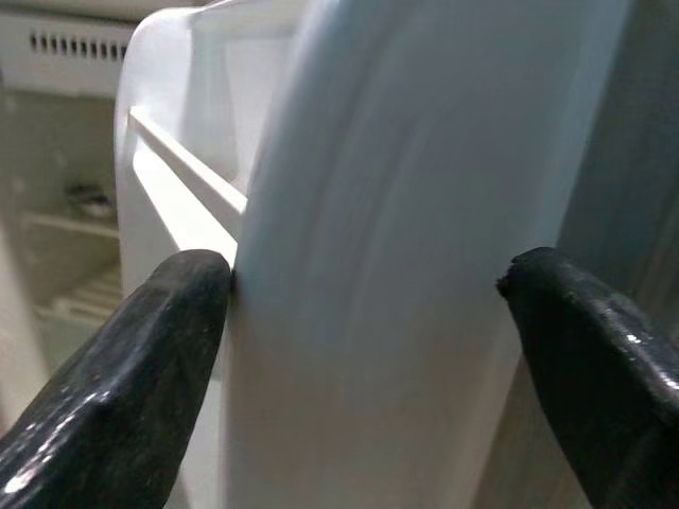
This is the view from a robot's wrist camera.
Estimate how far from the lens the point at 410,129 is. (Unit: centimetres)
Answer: The camera is 8.4 cm from the point at 410,129.
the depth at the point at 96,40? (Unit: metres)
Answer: Somewhere near 0.538 m.
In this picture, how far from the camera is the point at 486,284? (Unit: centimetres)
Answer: It's about 9.7 cm away.
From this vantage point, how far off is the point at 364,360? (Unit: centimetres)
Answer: It's about 9.8 cm away.
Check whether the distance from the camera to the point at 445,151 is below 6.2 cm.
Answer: No
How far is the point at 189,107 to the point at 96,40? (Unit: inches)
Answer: The distance is about 11.6 in.
